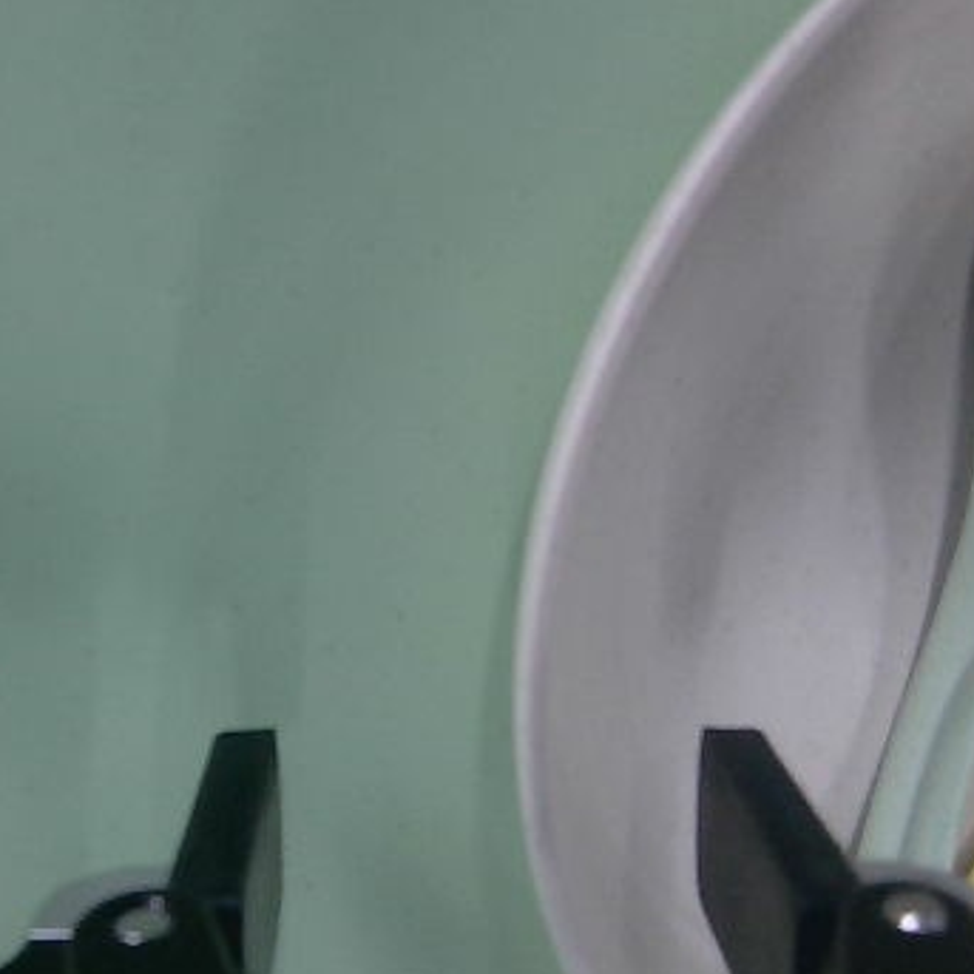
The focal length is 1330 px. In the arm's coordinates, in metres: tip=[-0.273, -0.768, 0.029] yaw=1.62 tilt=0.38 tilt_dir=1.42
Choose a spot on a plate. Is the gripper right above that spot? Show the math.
Plate: at (751, 492)
Where the gripper would land: (423, 727)
Error right in the picture ≈ 0.046 m
Error up in the picture ≈ 0.030 m
Picture right, in the arm's axes = (cos(yaw), sin(yaw)) = (cos(1.62), sin(1.62)) = (-0.049, 0.999)
Picture up, in the arm's axes = (-sin(yaw), cos(yaw)) = (-0.999, -0.049)
Move = error right × picture right + error up × picture up = 0.046 × (-0.049, 0.999) + 0.030 × (-0.999, -0.049) = (-0.032, 0.044) m
Target = tip + move = (-0.273, -0.768) + (-0.032, 0.044) = (-0.305, -0.724) m
Length of the move = √((-0.032)² + 0.044²) = 0.054 m
Lined up (within 0.02 m)? 0.054 ≥ 0.02, so no
